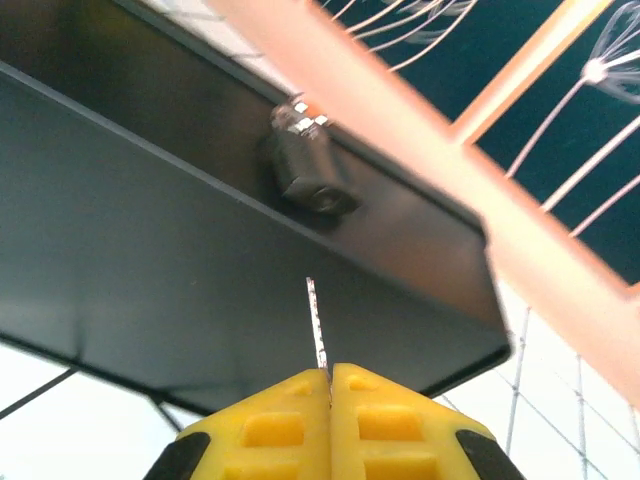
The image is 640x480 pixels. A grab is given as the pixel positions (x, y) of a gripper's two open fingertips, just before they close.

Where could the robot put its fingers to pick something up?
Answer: [[238, 124], [353, 168]]

